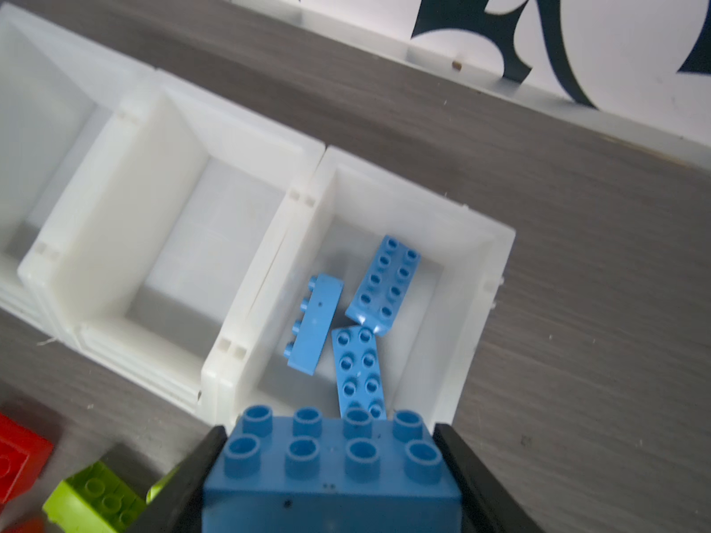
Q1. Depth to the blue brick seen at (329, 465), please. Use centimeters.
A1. About 7.8 cm.

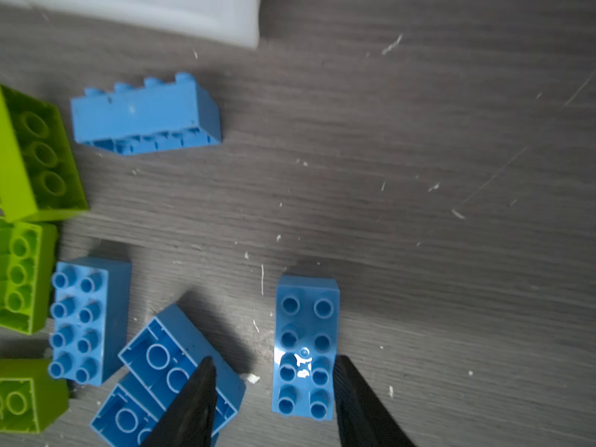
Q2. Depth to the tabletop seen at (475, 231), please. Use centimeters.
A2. About 13.9 cm.

